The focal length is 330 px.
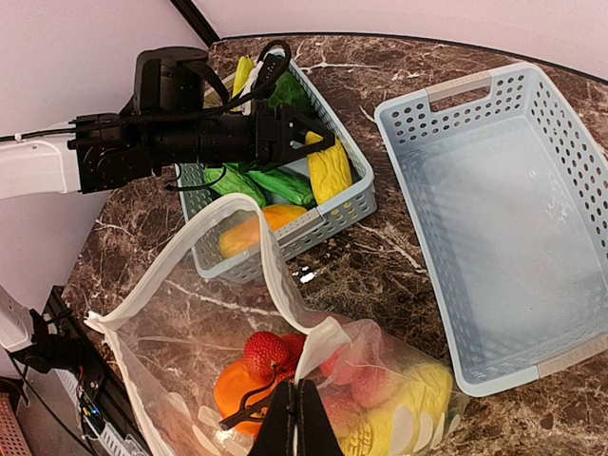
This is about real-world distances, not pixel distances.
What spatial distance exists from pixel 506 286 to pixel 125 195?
0.646 meters

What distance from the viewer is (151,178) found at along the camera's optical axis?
0.572 meters

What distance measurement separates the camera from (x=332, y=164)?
0.363 m

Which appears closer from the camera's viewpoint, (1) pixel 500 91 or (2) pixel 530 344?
(2) pixel 530 344

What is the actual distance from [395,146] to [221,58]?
19.54 inches

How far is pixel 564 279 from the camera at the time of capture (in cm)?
25.4

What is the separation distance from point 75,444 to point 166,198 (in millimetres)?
500

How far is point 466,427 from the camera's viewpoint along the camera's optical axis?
0.245 meters

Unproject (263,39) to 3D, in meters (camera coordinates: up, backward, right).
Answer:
(0.407, -0.617, -0.068)

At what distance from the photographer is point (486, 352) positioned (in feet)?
0.867

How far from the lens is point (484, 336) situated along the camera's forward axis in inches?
10.68

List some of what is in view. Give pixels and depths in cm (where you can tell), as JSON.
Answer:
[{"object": "empty light-blue basket", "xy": [446, 237], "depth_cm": 32.4}, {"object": "yellow corn", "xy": [329, 168], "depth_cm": 36.2}, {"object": "red strawberry", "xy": [265, 351]}]

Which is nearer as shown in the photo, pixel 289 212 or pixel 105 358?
pixel 289 212

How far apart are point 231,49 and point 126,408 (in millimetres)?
735

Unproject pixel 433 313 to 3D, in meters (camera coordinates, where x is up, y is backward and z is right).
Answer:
(-0.087, -0.304, 0.141)

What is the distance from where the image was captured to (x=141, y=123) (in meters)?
0.276

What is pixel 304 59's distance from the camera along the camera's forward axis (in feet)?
1.747

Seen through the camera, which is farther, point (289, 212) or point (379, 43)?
point (379, 43)
